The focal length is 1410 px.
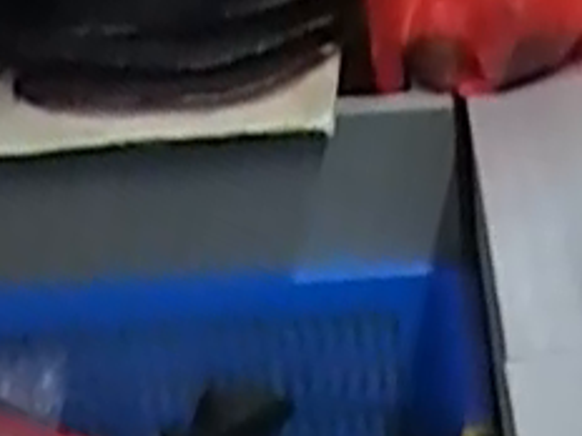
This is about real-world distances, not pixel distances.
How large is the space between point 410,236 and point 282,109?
135 millimetres

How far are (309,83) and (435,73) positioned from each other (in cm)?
9.6

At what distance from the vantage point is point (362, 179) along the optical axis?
1.06 meters

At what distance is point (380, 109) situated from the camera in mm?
1059

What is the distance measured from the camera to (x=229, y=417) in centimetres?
109.4

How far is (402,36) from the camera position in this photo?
1.07 m

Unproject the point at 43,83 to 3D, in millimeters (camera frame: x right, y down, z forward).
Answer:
(-183, -99, 1066)

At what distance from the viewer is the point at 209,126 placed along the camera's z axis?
1026 mm

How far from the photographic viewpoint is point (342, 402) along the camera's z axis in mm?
1142

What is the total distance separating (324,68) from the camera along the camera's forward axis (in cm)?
108.9

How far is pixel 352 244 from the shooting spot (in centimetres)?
108.2

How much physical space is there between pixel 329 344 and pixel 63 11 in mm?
329

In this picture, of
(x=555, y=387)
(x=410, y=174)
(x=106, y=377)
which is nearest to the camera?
(x=555, y=387)

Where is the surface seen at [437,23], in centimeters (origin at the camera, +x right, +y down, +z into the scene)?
(11.3, -14.9, 107.9)

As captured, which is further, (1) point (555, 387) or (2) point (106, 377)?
(2) point (106, 377)

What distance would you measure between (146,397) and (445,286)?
0.872ft

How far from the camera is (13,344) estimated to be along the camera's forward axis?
3.783 feet

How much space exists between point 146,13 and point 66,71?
0.262ft

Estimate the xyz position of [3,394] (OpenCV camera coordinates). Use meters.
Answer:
(-0.229, 0.142, 1.140)

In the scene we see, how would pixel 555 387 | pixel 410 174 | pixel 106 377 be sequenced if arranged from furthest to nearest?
pixel 106 377 > pixel 410 174 > pixel 555 387

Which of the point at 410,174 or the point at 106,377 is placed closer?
the point at 410,174

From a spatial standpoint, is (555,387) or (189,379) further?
(189,379)

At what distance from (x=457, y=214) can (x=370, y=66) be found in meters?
0.14
